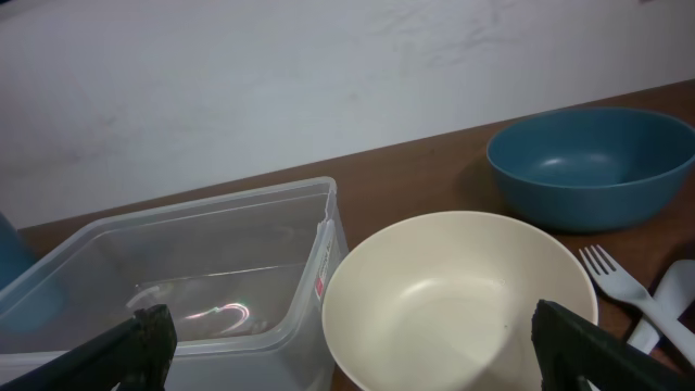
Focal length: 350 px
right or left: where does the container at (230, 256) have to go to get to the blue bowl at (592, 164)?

Right.

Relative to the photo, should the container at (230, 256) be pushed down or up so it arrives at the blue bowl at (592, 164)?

Up.

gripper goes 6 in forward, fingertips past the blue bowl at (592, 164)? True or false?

False.

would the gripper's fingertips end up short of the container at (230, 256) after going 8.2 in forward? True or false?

True.

